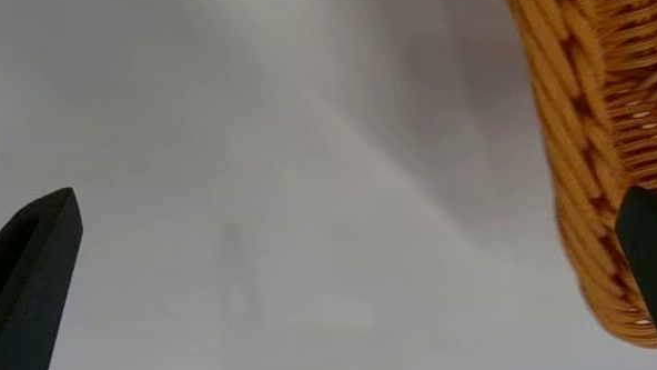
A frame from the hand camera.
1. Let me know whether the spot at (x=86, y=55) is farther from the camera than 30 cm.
No.
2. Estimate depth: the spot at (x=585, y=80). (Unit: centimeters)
15.9 cm.
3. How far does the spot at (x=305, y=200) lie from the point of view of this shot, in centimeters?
24.9 cm.
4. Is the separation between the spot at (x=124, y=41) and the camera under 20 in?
Yes.
